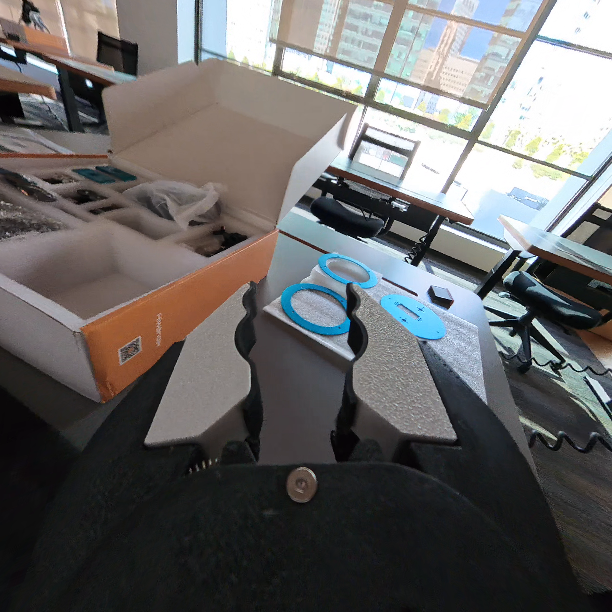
The orange box near [185, 308] from the surface at [286, 16], distance?
About 4.195 m.
Need depth of the surface at [127, 269] from the camera.
About 0.323 m.
Please tell me whether the surface at [318, 232] or the orange box near [185, 308] is farther from the camera.
The surface at [318, 232].
Which is the more distant of the surface at [278, 136] and the surface at [88, 354]?
The surface at [278, 136].
What is the distance between the camera and the surface at [581, 527]?
About 0.978 m.
Find the depth of the surface at [563, 483].
About 1.110 m.
Checking: how far is the surface at [286, 16] from my camera right now?
About 2.891 m.
